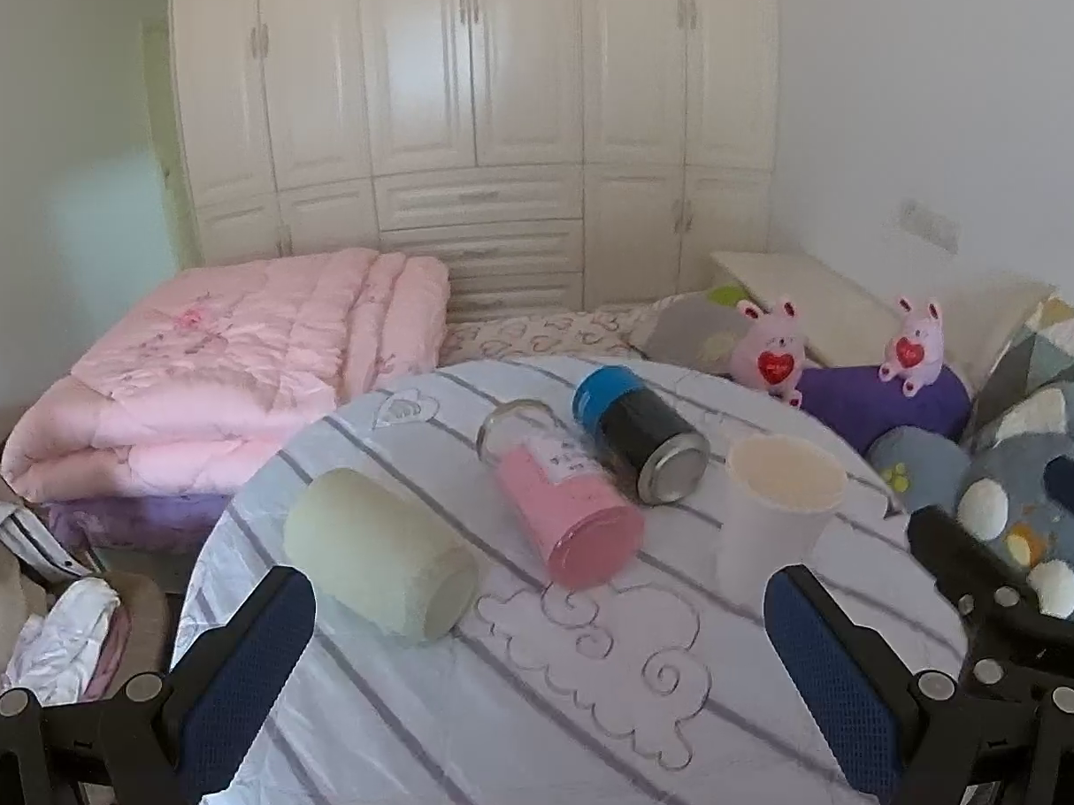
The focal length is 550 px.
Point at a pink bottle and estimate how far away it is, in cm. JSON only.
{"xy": [579, 519], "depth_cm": 31.2}
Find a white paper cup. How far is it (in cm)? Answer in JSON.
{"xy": [786, 484], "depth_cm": 28.7}
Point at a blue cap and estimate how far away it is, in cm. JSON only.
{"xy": [603, 384], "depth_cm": 44.3}
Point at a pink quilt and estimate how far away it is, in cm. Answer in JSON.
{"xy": [195, 387], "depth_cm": 88.0}
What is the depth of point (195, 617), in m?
0.307
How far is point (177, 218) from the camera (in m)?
2.819
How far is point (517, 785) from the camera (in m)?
0.227
